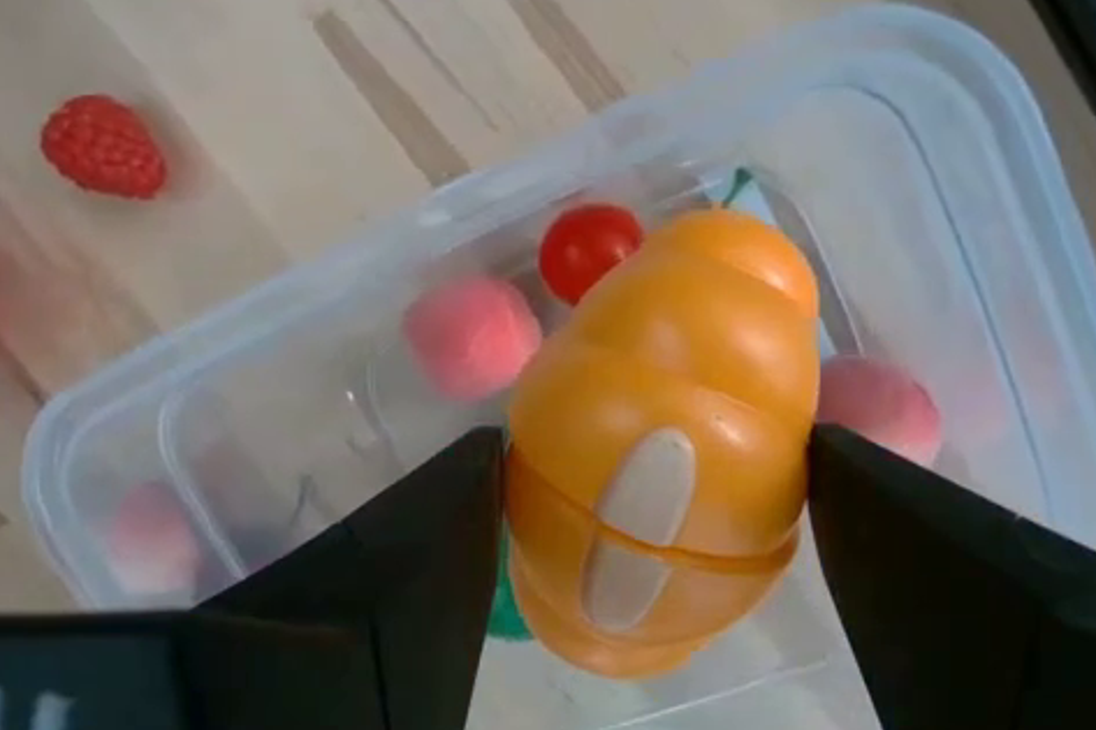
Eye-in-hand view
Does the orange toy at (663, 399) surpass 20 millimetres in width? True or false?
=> True.
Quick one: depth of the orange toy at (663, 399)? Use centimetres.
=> About 8.9 centimetres.
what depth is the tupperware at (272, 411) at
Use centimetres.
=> About 21.7 centimetres.
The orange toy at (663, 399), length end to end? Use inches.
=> About 2.5 inches.
